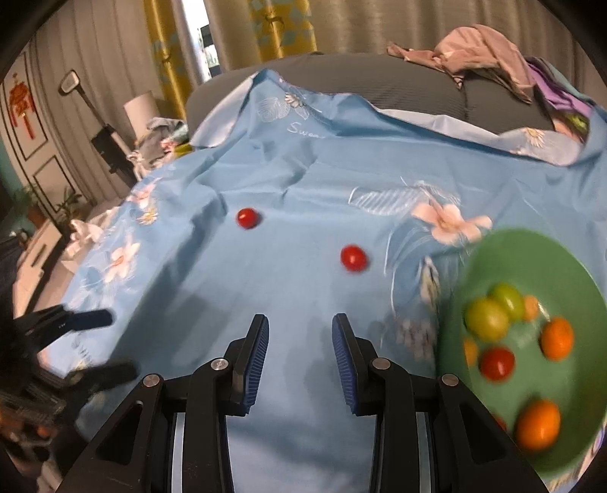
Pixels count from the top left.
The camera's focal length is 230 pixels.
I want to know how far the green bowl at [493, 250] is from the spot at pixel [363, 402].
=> 0.172 m
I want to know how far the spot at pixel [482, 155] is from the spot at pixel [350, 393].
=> 0.535 m
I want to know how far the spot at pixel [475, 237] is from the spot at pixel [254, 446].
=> 0.283 m
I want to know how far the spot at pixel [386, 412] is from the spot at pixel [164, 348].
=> 0.231 m
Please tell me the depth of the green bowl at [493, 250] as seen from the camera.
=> 0.147 m
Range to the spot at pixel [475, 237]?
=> 0.199 m
